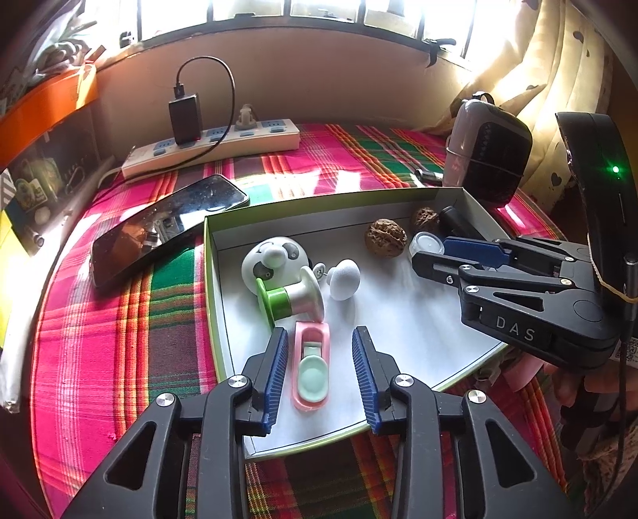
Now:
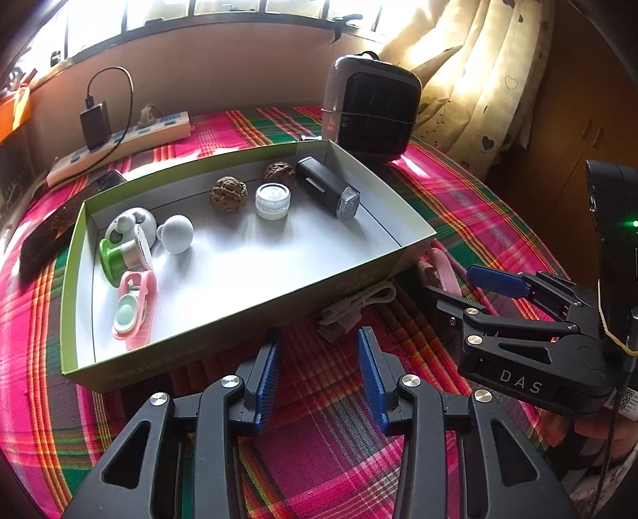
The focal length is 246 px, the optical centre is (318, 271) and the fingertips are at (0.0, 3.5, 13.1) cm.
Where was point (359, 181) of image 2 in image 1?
[487, 234]
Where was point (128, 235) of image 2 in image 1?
[280, 272]
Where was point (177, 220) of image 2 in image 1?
[349, 266]
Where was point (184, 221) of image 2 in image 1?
[354, 267]
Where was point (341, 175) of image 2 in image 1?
[473, 226]
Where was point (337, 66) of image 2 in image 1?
[467, 110]
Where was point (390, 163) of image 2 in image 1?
[496, 210]
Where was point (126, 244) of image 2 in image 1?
[293, 289]
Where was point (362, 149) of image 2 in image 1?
[481, 197]
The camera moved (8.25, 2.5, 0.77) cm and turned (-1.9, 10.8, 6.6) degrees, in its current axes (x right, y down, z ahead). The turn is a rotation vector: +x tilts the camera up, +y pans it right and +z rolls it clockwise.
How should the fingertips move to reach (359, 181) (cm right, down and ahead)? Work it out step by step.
In image 1: (487, 234)
Lens distortion: too large to triangulate
Depth by eye ≈ 20.8 cm
Right of the camera ≈ 3.6 cm
Down from the camera ≈ -8.0 cm
Offset = (right, down, depth) - fingertips = (3.6, -8.0, 20.8) - (0.0, 3.5, 13.1) = (3.6, -11.5, 7.7) cm
If I closed now, would that point be between the fingertips? no
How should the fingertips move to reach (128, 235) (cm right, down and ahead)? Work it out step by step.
In image 1: (280, 272)
Lens distortion: too large to triangulate
Depth by eye ≈ 13.2 cm
Right of the camera ≈ -13.3 cm
Down from the camera ≈ -2.5 cm
Offset = (right, down, depth) - fingertips = (-13.3, -2.5, 13.2) - (0.0, 3.5, 13.1) = (-13.3, -6.0, 0.1) cm
If I closed now, would that point be between the fingertips? no
